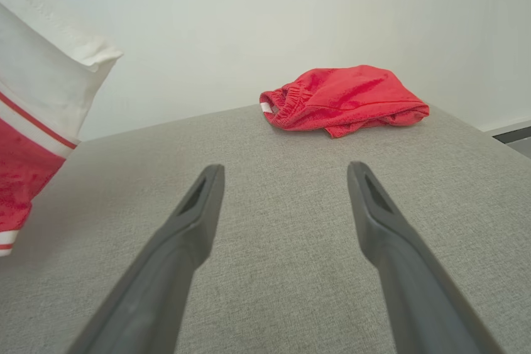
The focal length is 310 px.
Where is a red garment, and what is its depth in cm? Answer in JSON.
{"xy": [339, 100], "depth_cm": 36.5}
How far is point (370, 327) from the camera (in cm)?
18.0
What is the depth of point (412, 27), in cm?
68.1
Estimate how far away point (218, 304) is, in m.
0.201
